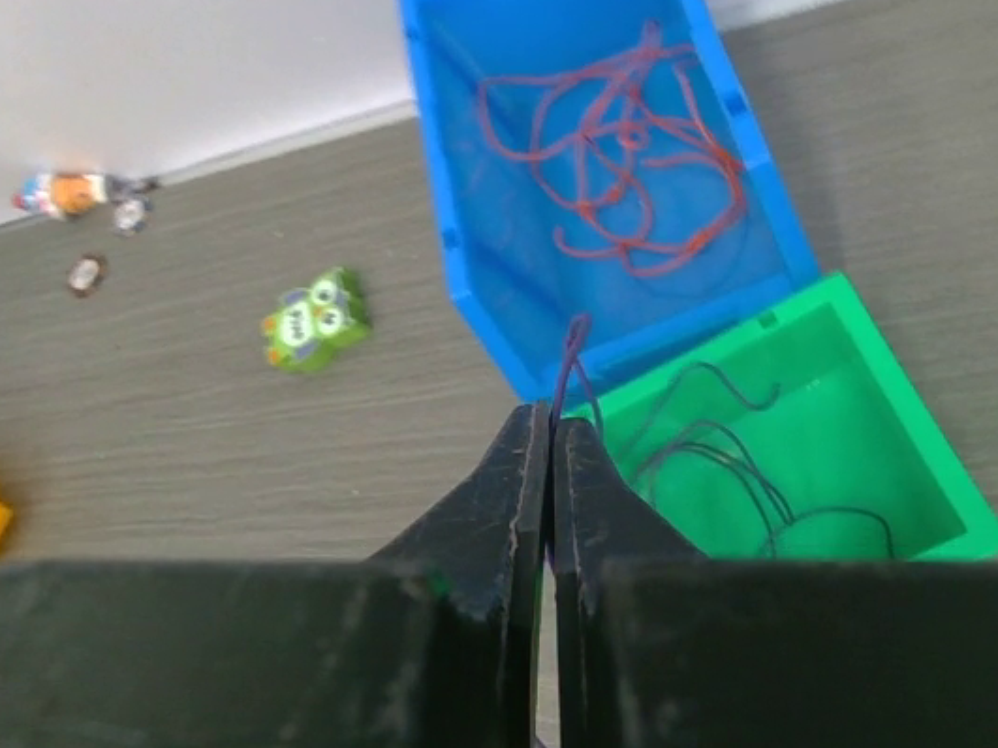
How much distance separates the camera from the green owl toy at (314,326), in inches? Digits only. 20.6
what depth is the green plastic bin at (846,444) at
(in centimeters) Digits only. 37.8
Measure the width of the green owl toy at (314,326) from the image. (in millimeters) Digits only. 72
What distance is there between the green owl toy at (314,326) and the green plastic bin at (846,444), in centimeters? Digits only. 33.2
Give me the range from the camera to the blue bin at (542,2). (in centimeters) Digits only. 46.3
